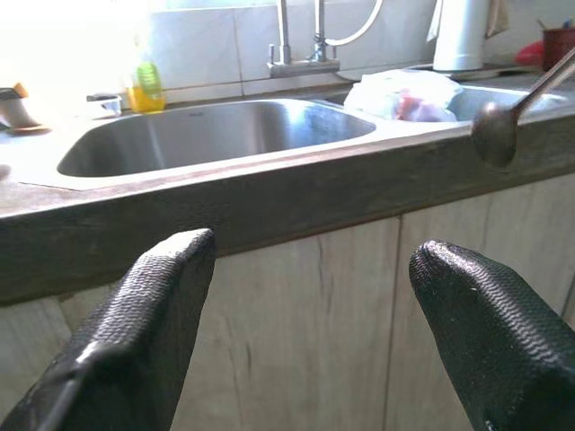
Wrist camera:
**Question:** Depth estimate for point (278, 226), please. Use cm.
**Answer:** 37.5 cm

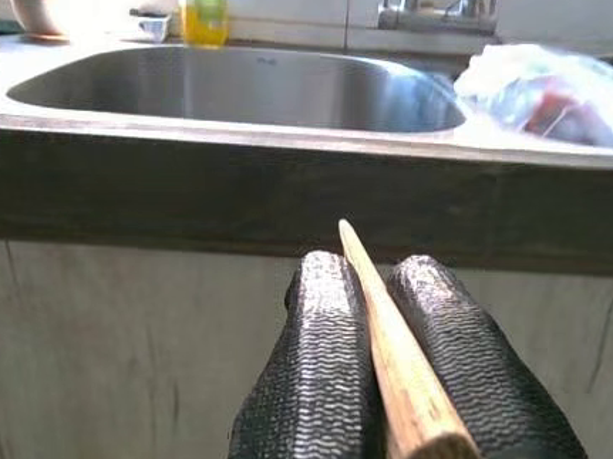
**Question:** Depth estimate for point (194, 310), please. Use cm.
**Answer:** 47.2 cm

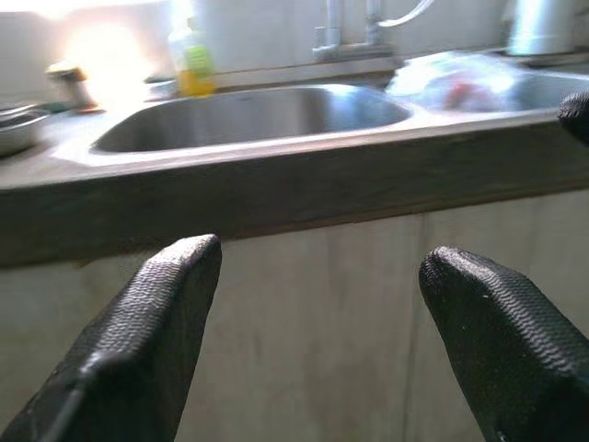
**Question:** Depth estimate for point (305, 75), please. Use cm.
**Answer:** 85.3 cm

